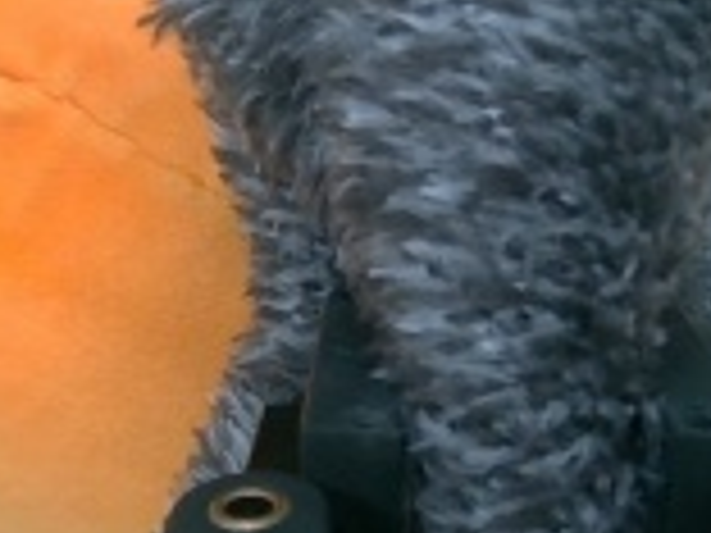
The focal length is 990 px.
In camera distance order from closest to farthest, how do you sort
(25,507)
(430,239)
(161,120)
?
(430,239) < (161,120) < (25,507)

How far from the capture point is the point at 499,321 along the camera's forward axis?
75 mm

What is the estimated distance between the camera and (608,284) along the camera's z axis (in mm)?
77

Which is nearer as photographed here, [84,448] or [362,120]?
[362,120]

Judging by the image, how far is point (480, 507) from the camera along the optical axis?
0.248 feet

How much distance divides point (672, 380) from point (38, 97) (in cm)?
8.1

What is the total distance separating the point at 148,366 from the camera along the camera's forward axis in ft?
0.396

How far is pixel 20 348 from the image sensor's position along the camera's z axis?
138 millimetres

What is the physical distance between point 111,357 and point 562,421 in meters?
0.064

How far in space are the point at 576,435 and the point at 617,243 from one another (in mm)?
15

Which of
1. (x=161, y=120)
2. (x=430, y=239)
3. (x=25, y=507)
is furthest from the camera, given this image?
(x=25, y=507)

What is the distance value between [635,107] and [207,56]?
0.037 metres

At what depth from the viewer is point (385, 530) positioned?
7.6cm

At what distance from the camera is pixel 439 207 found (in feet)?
0.247

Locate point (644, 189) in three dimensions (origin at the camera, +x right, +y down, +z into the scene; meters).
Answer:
(0.023, -0.006, 0.077)

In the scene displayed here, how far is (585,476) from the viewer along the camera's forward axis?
76 millimetres

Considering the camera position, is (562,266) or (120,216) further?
(120,216)

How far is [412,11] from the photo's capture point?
0.075m

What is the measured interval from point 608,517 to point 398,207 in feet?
0.096

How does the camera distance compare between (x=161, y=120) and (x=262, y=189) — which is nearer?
(x=262, y=189)

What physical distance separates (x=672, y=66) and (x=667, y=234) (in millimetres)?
14

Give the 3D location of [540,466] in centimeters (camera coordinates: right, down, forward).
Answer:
(1.4, 1.5, 7.5)

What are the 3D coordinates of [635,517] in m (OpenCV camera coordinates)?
(0.022, 0.020, 0.078)
